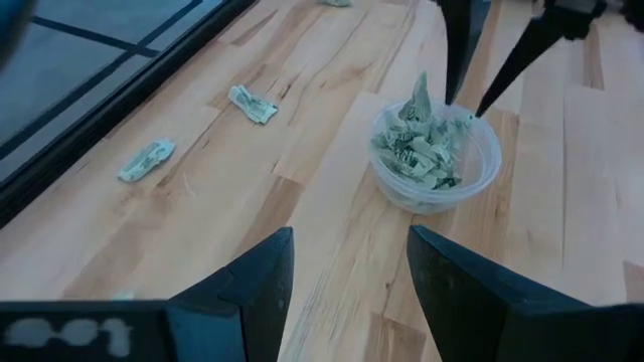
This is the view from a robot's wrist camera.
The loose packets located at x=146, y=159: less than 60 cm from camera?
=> Yes.
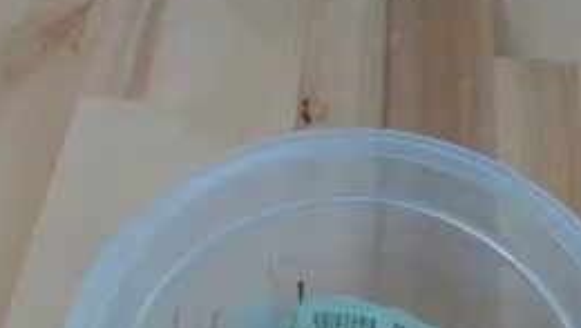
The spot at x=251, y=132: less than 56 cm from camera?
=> Yes.
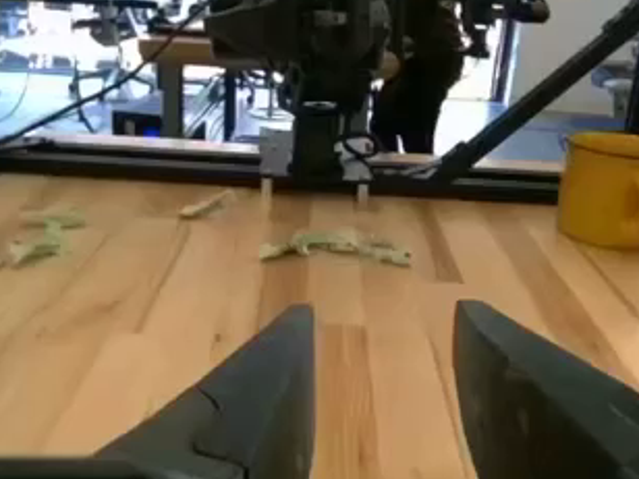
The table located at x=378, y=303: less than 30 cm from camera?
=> No.
